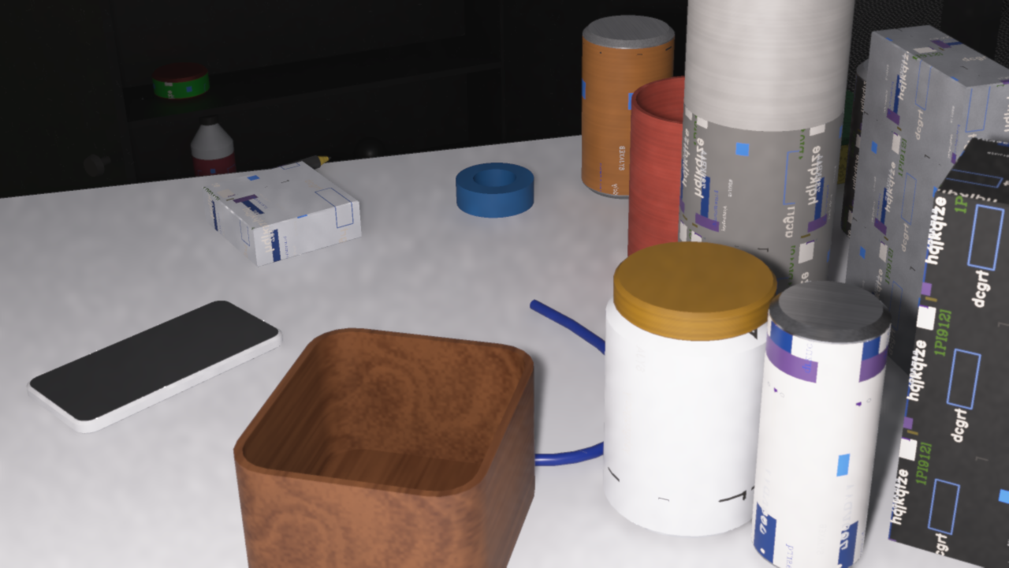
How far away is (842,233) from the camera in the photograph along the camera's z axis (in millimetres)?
990

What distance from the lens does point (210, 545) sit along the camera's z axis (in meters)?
0.696

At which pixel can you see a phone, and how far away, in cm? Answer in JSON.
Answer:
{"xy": [152, 366], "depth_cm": 83.2}

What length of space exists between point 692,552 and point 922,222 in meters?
0.237

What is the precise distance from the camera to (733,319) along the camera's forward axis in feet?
2.086

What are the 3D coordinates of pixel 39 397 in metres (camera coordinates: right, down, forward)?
(-0.265, 0.065, 0.806)

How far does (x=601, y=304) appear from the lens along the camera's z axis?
905mm

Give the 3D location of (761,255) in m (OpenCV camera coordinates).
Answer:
(0.142, -0.015, 0.782)

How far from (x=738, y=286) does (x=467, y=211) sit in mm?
401

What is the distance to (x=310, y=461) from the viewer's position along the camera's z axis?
0.726 m

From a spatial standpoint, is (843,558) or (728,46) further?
(728,46)

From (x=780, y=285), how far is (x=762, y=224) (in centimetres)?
4.0

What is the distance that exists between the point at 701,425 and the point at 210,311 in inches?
14.39

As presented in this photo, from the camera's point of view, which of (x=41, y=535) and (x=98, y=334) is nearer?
(x=41, y=535)

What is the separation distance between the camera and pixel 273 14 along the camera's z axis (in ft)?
7.456

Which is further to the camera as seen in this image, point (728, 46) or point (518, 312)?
point (518, 312)

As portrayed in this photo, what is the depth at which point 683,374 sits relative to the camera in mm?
644

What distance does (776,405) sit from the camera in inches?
24.89
